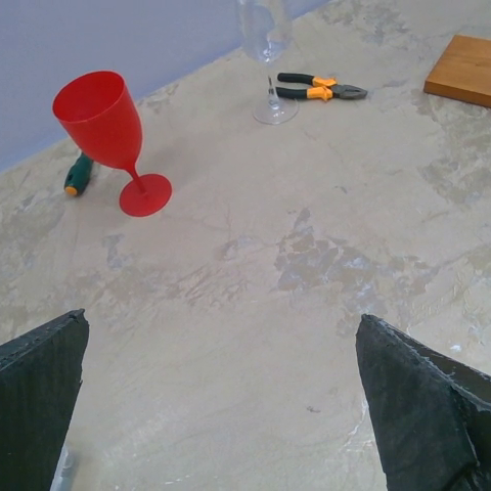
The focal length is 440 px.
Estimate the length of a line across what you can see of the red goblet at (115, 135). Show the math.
Physical span ≈ 18.3 cm
Edge pixels: (76, 79), (164, 205)
Span in pixels = √((164 − 76)² + (205 − 79)²) = 154 px
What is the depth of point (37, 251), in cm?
57.5
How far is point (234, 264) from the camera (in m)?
0.51
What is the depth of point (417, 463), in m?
0.10
